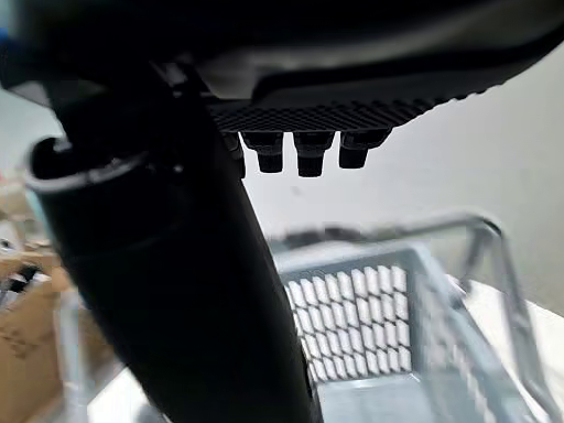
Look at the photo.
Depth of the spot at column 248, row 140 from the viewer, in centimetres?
11.7

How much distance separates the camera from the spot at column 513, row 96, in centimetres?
53.3

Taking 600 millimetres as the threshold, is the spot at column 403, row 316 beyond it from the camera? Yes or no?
no

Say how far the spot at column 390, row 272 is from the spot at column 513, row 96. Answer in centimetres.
38.7

